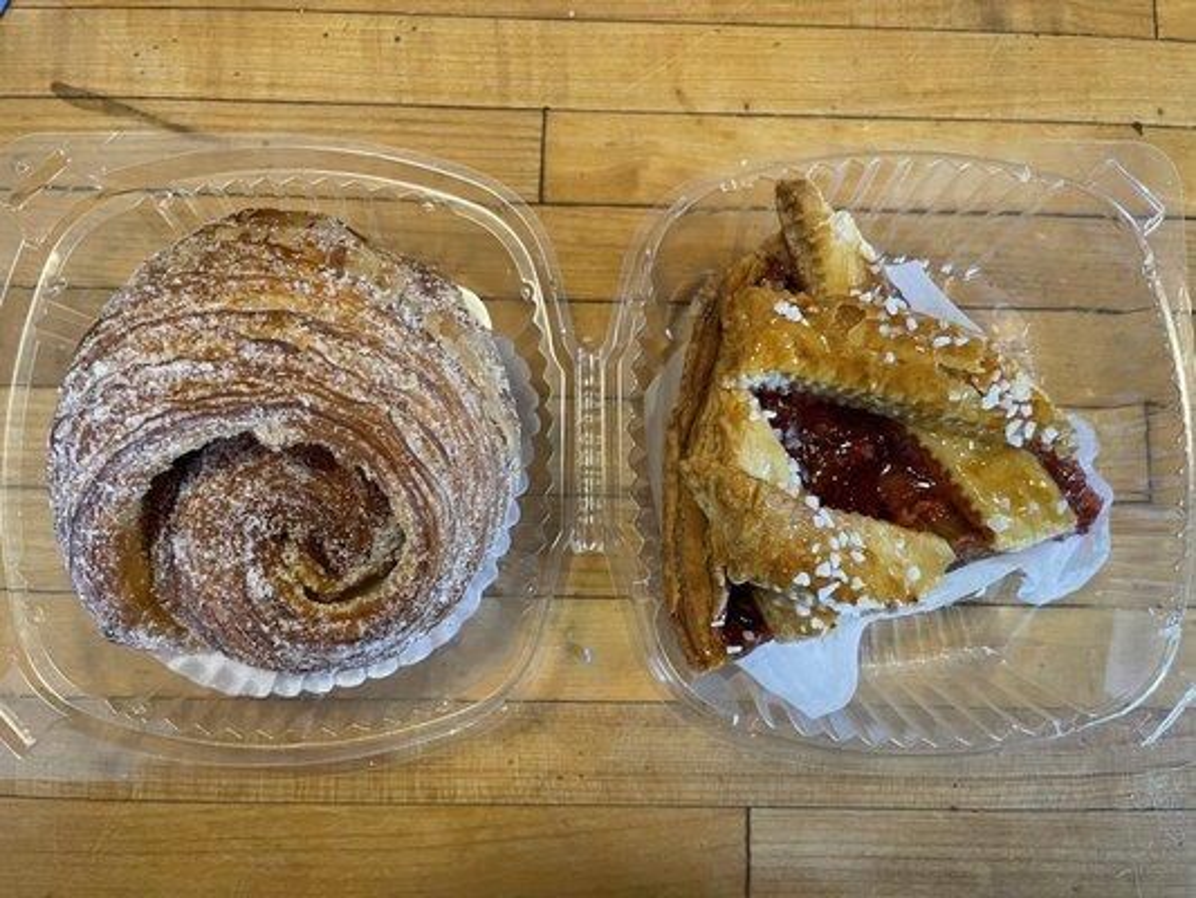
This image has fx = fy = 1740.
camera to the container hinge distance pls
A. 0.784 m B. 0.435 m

B

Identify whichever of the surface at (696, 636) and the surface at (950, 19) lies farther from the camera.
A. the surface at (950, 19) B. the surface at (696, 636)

A

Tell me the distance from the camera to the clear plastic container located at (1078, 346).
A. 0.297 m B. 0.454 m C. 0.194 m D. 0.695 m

B

